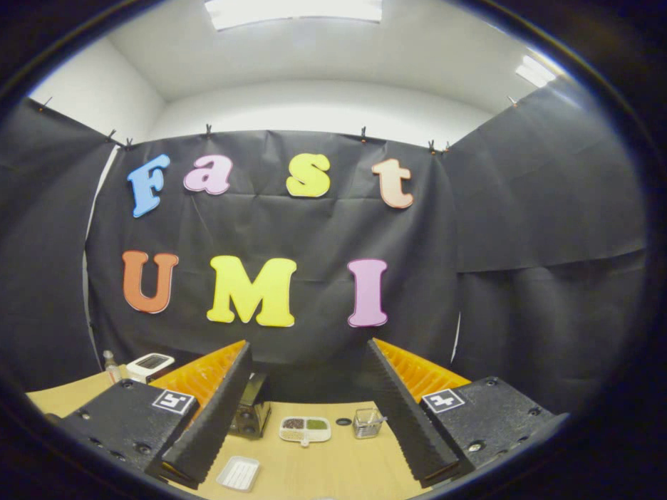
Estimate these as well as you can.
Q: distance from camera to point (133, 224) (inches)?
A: about 30.7 in
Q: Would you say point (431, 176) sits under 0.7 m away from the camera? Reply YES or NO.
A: NO
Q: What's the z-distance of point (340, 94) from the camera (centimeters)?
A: about 117.5 cm
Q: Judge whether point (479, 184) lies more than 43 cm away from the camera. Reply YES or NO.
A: YES
